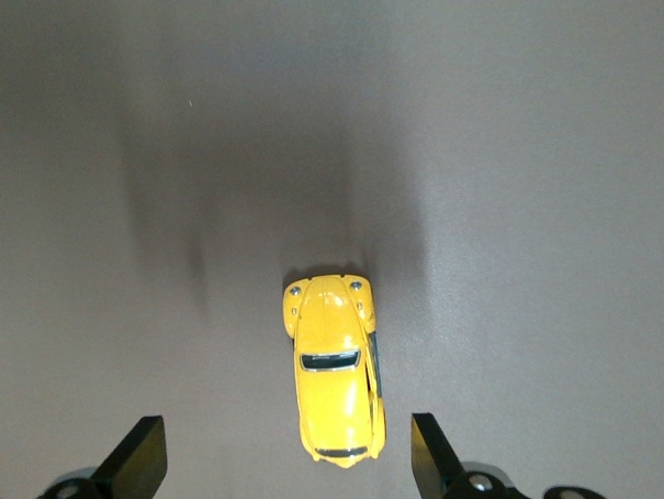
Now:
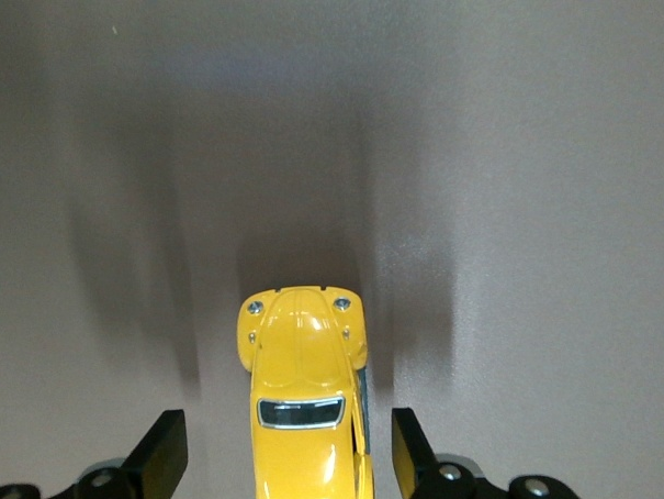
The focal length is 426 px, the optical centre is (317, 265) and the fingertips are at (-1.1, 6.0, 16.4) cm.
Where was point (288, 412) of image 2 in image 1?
[321, 361]
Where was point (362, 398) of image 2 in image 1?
[374, 355]
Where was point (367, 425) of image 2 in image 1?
[378, 375]
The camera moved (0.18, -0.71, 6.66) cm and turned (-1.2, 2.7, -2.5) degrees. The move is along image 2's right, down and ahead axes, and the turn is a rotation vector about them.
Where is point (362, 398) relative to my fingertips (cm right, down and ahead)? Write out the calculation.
Same point in image 1: (374, 355)
Lens distortion: small
With the camera's turn undone = (374, 355) rotated by (1.2, -2.7, 2.5) degrees = (350, 347)
Parallax in y = 347 - 398 = -51 px
Pixels from centre = 347 - 265 = 82 px
Depth = (focal length * move down - pixels from centre * move ahead) / parallax = (426 * (-0.71) - 82 * 6.66) / (-51) = (-302.46 - 546.12) / (-51) = -848.58 / (-51) = 16.6 cm
Right of the camera = (x - centre x) * depth / focal length = (362 - 317) * 16.6 / 426 = 1.8 cm
Down from the camera = (y - centre y) * depth / focal length = (398 - 265) * 16.6 / 426 = 5.2 cm
From the fingertips = (right, down, depth) - fingertips = (1.8, 5.2, 16.6) - (-1.1, 6.0, 16.4) = (2.9, -0.8, 0.2) cm
Between the fingers? maybe
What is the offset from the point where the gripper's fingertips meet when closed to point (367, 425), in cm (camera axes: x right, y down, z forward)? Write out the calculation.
Same point in image 1: (378, 375)
Lens distortion: small
With the camera's turn undone = (378, 375) rotated by (1.2, -2.7, 2.5) degrees = (353, 367)
Parallax in y = 367 - 425 = -58 px
Pixels from centre = 367 - 265 = 102 px
Depth = (focal length * move down - pixels from centre * move ahead) / parallax = (426 * (-0.71) - 102 * 6.66) / (-58) = (-302.46 - 679.32) / (-58) = -981.78 / (-58) = 16.9 cm
Right of the camera = (x - centre x) * depth / focal length = (367 - 317) * 16.9 / 426 = 2.0 cm
Down from the camera = (y - centre y) * depth / focal length = (425 - 265) * 16.9 / 426 = 6.3 cm
From the fingertips = (right, down, depth) - fingertips = (2.0, 6.3, 16.9) - (-1.1, 6.0, 16.4) = (3.1, 0.3, 0.5) cm
Between the fingers? maybe
